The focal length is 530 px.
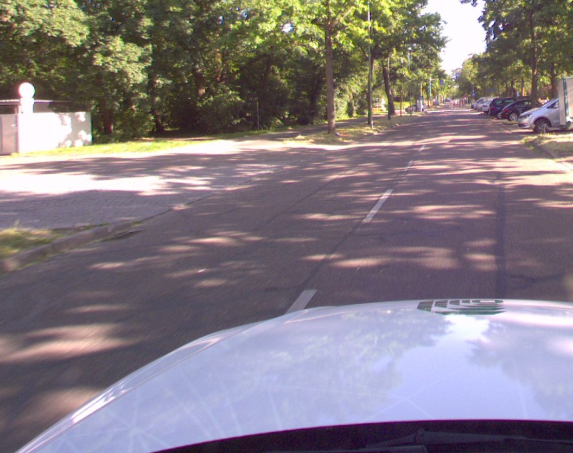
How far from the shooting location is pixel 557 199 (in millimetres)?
7440

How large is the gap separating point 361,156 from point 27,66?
86.5ft

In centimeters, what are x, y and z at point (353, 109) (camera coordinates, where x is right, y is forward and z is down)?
(797, 6493, -1369)

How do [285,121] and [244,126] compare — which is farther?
[285,121]

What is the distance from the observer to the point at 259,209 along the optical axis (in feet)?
30.3

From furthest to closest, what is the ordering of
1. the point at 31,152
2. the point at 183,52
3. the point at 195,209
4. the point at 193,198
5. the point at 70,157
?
the point at 183,52 > the point at 31,152 > the point at 70,157 > the point at 193,198 > the point at 195,209

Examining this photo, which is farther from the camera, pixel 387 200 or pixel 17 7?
pixel 17 7

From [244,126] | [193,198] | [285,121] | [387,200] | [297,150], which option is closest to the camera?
[387,200]

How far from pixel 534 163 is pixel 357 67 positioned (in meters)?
33.0

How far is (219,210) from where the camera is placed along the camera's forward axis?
9707 millimetres

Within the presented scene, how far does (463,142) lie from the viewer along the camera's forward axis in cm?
1867

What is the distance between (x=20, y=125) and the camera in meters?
25.1

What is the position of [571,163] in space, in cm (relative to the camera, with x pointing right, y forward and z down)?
(657, 1123, -123)

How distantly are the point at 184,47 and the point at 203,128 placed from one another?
7.85m

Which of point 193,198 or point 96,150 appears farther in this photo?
point 96,150

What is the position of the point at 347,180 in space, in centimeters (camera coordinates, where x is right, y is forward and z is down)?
(130, 1159, -90)

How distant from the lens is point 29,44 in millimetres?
30218

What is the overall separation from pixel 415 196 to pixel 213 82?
1247 inches

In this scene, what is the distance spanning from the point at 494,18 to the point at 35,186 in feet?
79.9

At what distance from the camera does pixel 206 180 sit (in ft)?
45.6

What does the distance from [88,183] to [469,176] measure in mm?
8859

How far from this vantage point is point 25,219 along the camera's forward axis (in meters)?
10.1

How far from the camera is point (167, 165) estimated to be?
17392 mm
